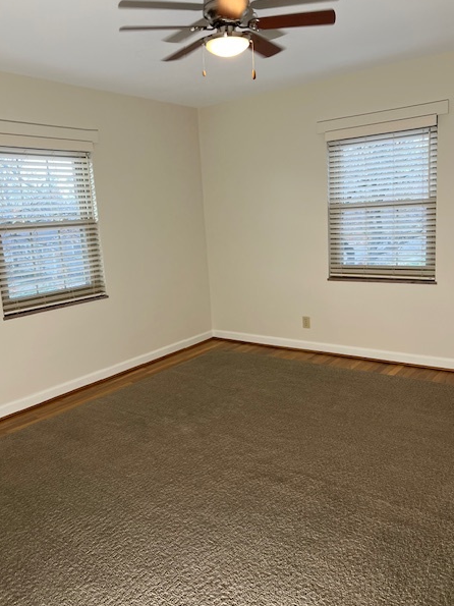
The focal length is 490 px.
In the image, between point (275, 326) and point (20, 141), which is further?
point (275, 326)

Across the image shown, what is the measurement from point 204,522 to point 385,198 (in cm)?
301

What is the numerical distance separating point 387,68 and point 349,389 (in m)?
2.55

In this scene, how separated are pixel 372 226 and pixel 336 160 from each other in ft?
2.20

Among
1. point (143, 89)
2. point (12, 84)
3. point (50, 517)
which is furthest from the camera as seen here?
point (143, 89)

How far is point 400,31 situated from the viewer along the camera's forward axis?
3048 mm

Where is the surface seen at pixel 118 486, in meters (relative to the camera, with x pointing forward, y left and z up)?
(2.52, 0.56, -0.95)

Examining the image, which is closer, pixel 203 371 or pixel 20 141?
pixel 20 141

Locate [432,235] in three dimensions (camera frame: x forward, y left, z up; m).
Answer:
(3.90, -1.65, 0.54)

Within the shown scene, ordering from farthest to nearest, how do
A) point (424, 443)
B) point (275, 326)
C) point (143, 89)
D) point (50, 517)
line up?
1. point (275, 326)
2. point (143, 89)
3. point (424, 443)
4. point (50, 517)

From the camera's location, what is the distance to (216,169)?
5.02 meters

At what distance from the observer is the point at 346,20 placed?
283 centimetres

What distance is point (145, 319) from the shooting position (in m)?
4.60

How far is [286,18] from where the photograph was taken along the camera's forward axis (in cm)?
223

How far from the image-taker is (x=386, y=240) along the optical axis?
413cm

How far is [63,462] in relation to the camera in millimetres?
2810

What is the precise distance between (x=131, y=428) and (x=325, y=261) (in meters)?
2.33

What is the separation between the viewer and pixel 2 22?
2.61m

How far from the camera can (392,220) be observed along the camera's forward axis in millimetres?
4059

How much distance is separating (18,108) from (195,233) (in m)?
2.12

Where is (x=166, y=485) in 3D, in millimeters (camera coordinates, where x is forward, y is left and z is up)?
(2501, 310, -933)

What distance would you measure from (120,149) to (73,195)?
0.65 m

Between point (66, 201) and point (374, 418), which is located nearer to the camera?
point (374, 418)
